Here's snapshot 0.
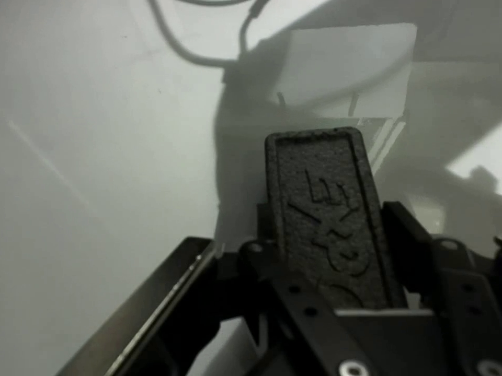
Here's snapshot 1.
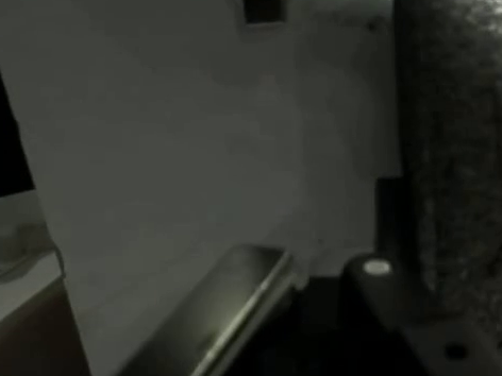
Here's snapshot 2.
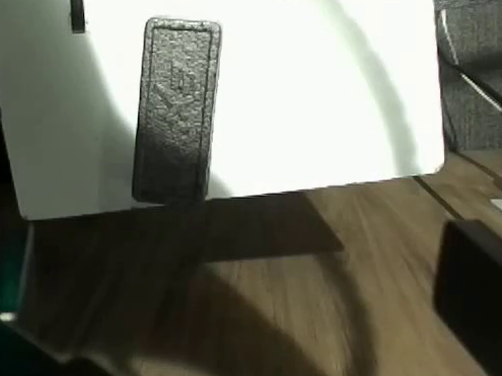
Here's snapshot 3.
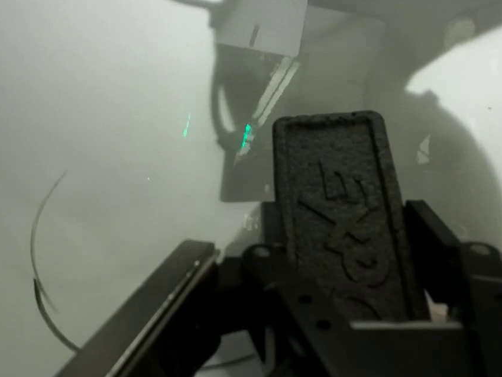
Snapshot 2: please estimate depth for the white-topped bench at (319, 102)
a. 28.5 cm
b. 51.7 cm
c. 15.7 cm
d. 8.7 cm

b

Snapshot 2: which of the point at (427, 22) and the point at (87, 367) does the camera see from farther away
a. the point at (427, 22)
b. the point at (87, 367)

a

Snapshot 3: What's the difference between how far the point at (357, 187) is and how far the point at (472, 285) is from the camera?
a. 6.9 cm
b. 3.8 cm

a

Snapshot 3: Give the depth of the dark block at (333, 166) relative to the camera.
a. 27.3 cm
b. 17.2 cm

b

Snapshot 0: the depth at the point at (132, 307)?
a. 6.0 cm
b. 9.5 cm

b

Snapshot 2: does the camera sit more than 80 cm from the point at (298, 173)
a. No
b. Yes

a

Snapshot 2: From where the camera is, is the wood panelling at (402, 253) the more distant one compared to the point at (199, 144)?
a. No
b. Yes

b

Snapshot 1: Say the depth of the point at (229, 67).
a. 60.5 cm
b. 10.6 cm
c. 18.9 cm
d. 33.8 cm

c

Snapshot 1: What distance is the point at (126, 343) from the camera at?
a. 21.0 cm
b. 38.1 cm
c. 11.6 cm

a

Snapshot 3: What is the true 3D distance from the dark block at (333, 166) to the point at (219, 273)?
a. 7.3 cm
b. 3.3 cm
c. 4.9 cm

a

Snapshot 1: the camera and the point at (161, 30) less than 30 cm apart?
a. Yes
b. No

a

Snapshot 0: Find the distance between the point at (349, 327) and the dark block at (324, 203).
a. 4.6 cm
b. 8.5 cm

b

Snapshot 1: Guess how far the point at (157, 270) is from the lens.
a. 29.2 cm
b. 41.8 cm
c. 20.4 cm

c

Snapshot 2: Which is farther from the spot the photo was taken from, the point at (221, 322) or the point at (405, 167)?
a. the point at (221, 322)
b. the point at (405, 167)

a

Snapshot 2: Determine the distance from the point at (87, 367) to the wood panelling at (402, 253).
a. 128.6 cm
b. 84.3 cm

b

